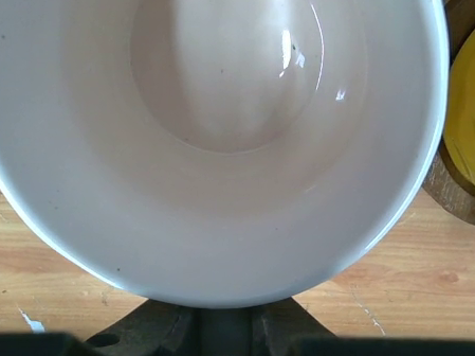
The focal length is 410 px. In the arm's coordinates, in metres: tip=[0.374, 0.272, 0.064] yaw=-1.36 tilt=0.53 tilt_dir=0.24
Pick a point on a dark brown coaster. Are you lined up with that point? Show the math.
Dark brown coaster: at (457, 188)
Spot straight below the gripper: (229, 265)
Gap right in the image ≈ 0.095 m
Gap up in the image ≈ 0.020 m
Image right, in the arm's axes = (cos(yaw), sin(yaw)) = (cos(-1.36), sin(-1.36)) = (0.209, -0.978)
Image up, in the arm's axes = (-sin(yaw), cos(yaw)) = (0.978, 0.209)
Move = gap right × image right + gap up × image up = 0.095 × (0.209, -0.978) + 0.020 × (0.978, 0.209) = (0.039, -0.089) m
Goal = tip + move = (0.374, 0.272) + (0.039, -0.089) = (0.413, 0.183) m
Distance to move = √(0.039² + (-0.089)²) = 0.097 m
Lined up (within 0.02 m)? 0.097 ≥ 0.02, so no
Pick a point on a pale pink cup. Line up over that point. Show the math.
Pale pink cup: at (198, 118)
Spot straight below the gripper: (229, 265)
Gap right in the image ≈ -0.012 m
Gap up in the image ≈ 0.051 m
Image right, in the arm's axes = (cos(yaw), sin(yaw)) = (cos(-1.36), sin(-1.36)) = (0.209, -0.978)
Image up, in the arm's axes = (-sin(yaw), cos(yaw)) = (0.978, 0.209)
Move = gap right × image right + gap up × image up = -0.012 × (0.209, -0.978) + 0.051 × (0.978, 0.209) = (0.047, 0.022) m
Goal = tip + move = (0.374, 0.272) + (0.047, 0.022) = (0.421, 0.294) m
Distance to move = √(0.047² + 0.022²) = 0.052 m
Lined up to begin with (within 0.02 m)? 0.052 ≥ 0.02, so no
